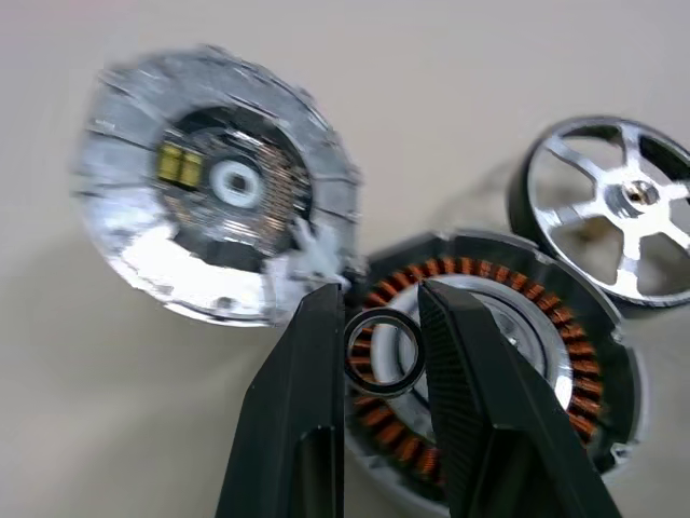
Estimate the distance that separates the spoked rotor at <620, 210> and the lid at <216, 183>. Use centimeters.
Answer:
Roughly 16 centimeters
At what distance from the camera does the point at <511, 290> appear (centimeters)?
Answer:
Roughly 15 centimeters
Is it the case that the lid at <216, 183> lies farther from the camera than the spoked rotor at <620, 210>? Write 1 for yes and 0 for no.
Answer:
0
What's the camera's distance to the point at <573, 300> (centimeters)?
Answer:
Roughly 15 centimeters
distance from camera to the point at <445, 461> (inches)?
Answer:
Roughly 3 inches
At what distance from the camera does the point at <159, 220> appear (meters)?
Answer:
Roughly 0.12 meters
